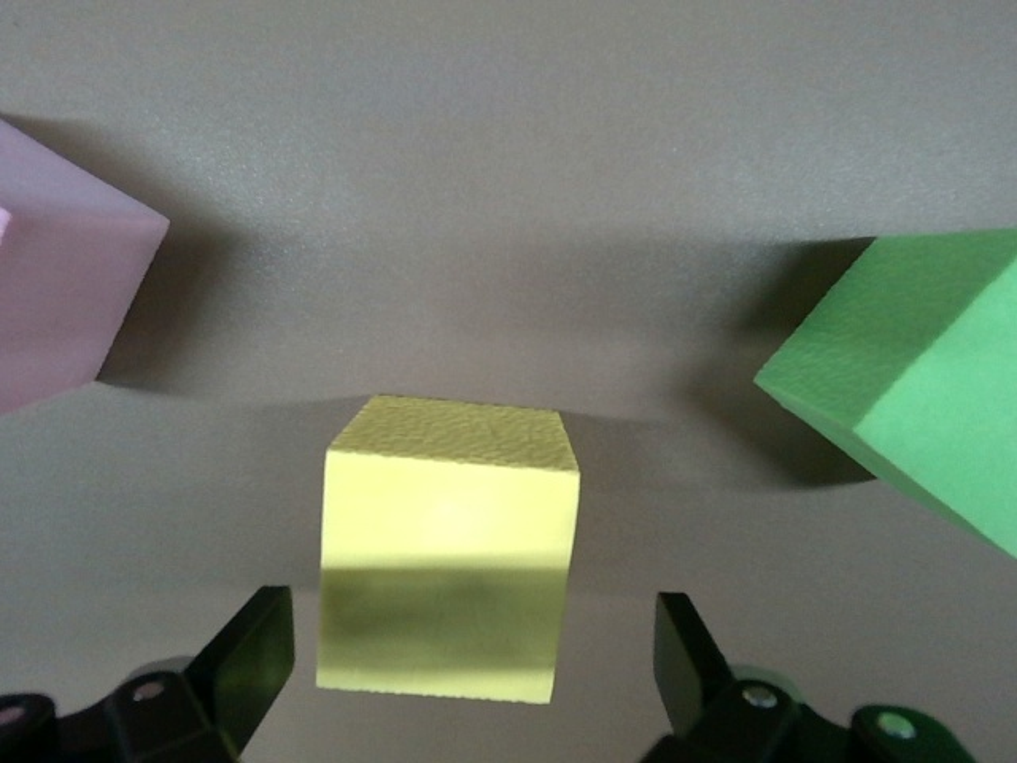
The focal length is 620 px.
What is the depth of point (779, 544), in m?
0.21
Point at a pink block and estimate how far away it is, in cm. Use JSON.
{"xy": [80, 242], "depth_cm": 14.7}
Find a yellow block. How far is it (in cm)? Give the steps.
Pixel: (453, 496)
Opposite edges: (323, 539), (569, 557)
Span in pixels = √((569 − 323)² + (557 − 539)²) = 247 px
Real span ≈ 5.8 cm
Distance from the camera = focal length × real span ÷ span in pixels = 620 × 5.8 ÷ 247 = 14.6 cm
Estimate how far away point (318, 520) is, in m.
0.21
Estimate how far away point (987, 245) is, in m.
0.15
